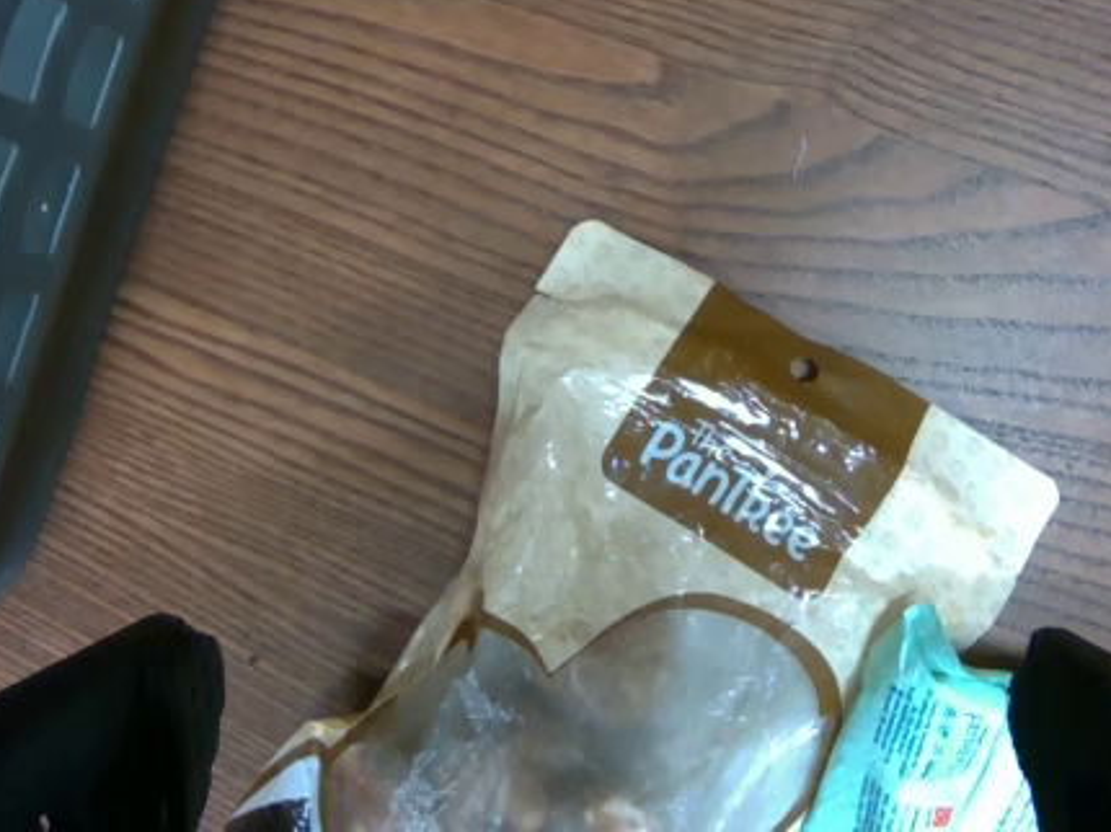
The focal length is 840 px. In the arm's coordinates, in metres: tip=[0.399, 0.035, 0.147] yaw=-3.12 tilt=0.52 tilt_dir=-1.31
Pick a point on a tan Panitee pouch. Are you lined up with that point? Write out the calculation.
Tan Panitee pouch: at (740, 497)
Going straight down, the gripper lands at: (667, 517)
Gap right in the picture ≈ 0.019 m
Gap up in the picture ≈ 0.006 m
Picture right, in the arm's axes = (cos(yaw), sin(yaw)) = (cos(-3.12), sin(-3.12)) = (-1.000, -0.022)
Picture up, in the arm's axes = (-sin(yaw), cos(yaw)) = (0.022, -1.000)
Move = gap right × picture right + gap up × picture up = 0.019 × (-1.000, -0.022) + 0.006 × (0.022, -1.000) = (-0.019, -0.006) m
Goal = tip + move = (0.399, 0.035) + (-0.019, -0.006) = (0.380, 0.029) m
Length of the move = √((-0.019)² + (-0.006)²) = 0.01992 m
Lined up (within 0.02 m)? 0.01992 < 0.02, so yes
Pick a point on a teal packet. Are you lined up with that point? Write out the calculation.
Teal packet: at (923, 771)
Going straight down, the gripper lands at: (667, 517)
Gap right in the picture ≈ 0.064 m
Gap up in the picture ≈ -0.059 m
Picture right, in the arm's axes = (cos(yaw), sin(yaw)) = (cos(-3.12), sin(-3.12)) = (-1.000, -0.022)
Picture up, in the arm's axes = (-sin(yaw), cos(yaw)) = (0.022, -1.000)
Move = gap right × picture right + gap up × picture up = 0.064 × (-1.000, -0.022) + (-0.059) × (0.022, -1.000) = (-0.065, 0.058) m
Goal = tip + move = (0.399, 0.035) + (-0.065, 0.058) = (0.334, 0.093) m
Length of the move = √((-0.065)² + 0.058²) = 0.087 m
Lined up (within 0.02 m)? 0.087 ≥ 0.02, so no
